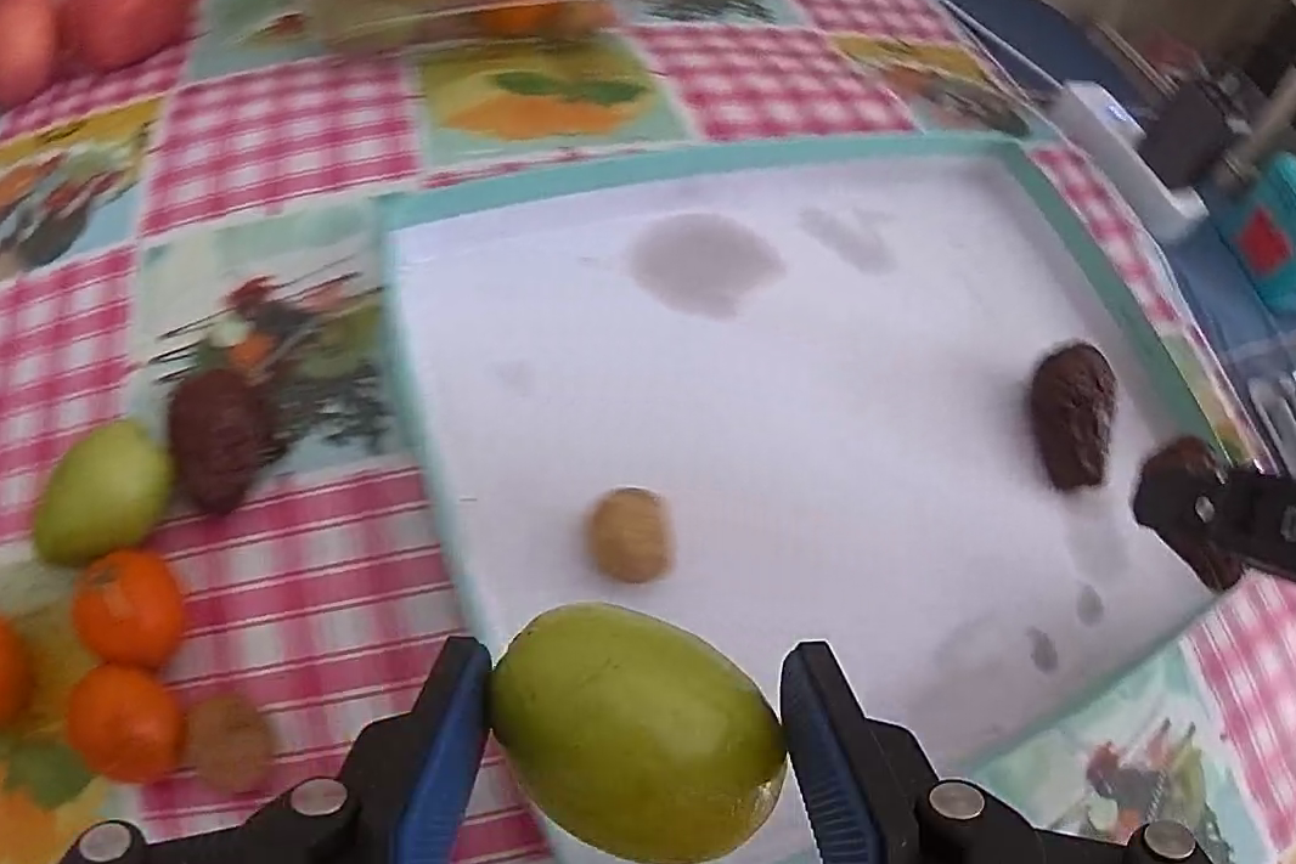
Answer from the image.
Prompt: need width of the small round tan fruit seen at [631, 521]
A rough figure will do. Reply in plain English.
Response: About 0.02 m across.

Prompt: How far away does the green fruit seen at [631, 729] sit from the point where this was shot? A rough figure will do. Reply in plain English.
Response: 0.10 m.

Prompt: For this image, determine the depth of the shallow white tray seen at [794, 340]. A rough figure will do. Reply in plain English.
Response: Estimated at 0.26 m.

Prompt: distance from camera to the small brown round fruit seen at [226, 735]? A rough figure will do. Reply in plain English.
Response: Looks like 0.16 m.

